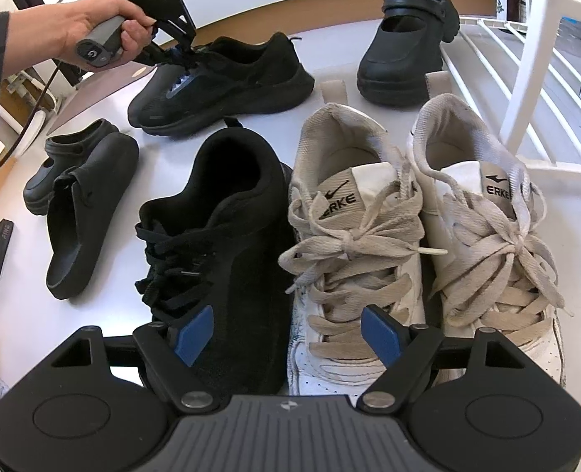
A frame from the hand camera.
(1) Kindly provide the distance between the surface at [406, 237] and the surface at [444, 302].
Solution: 6.4 centimetres
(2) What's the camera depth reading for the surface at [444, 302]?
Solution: 17.5 centimetres
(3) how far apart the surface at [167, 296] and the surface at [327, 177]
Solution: 15.2 centimetres
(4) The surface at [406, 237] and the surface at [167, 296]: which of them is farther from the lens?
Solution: the surface at [167, 296]
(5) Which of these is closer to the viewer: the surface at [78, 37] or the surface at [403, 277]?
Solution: the surface at [403, 277]
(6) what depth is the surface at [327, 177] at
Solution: 24.6 centimetres
